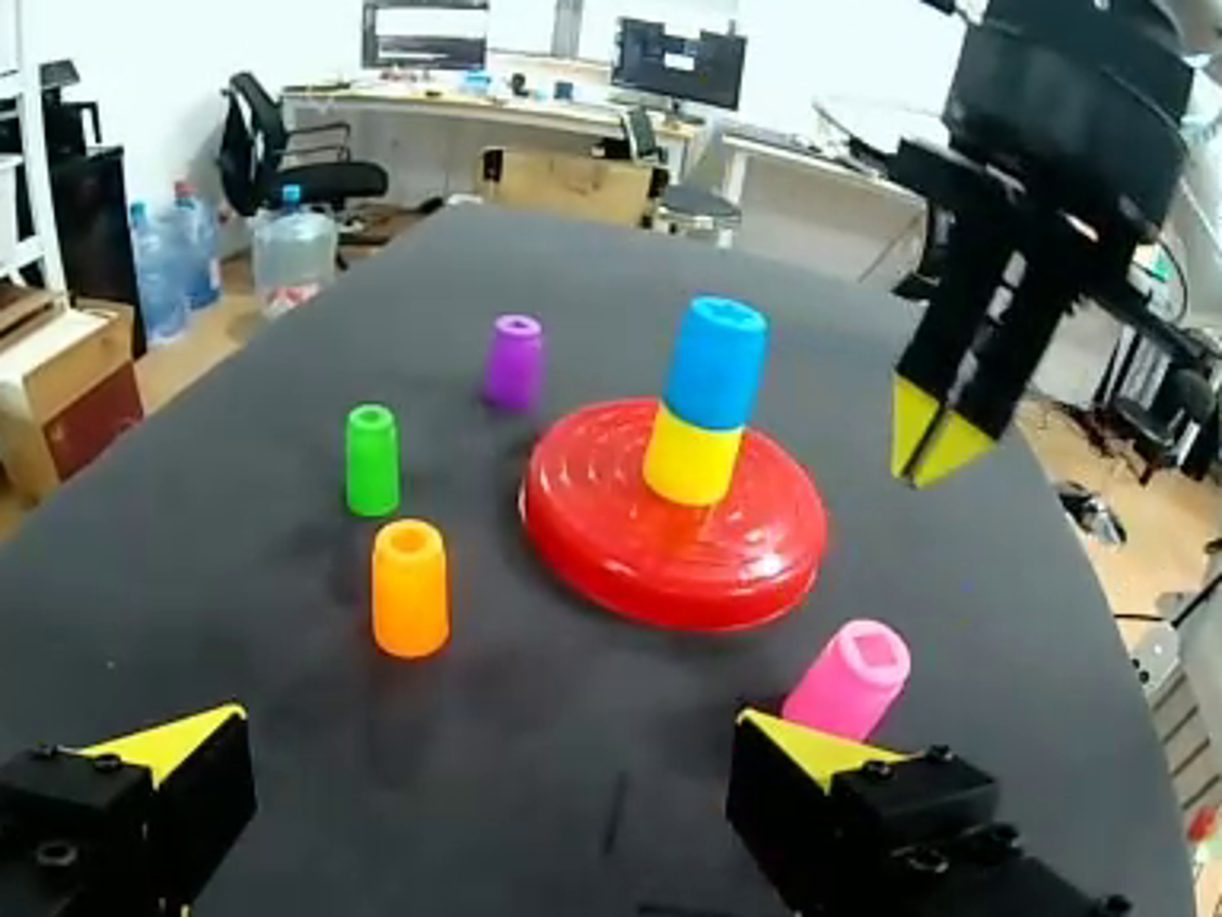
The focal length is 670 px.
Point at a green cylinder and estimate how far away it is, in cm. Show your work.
Position in the image: (370, 425)
Endpoints: (373, 405), (373, 517)
Apparent span = 517 - 405 = 112 px
Physical span ≈ 5.9 cm
Depth = focal length × physical span / apparent span = 670 × 5.9 / 112 = 35.3 cm
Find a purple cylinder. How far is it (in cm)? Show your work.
Position in the image: (513, 377)
Endpoints: (513, 316), (513, 409)
Apparent span = 409 - 316 = 93 px
Physical span ≈ 6.3 cm
Depth = focal length × physical span / apparent span = 670 × 6.3 / 93 = 45.4 cm
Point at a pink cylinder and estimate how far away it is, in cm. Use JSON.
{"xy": [860, 670], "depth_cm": 22.4}
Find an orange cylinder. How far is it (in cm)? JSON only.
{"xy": [408, 568], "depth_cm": 25.6}
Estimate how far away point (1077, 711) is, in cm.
26.0
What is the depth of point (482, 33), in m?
2.405
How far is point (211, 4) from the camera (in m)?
1.924
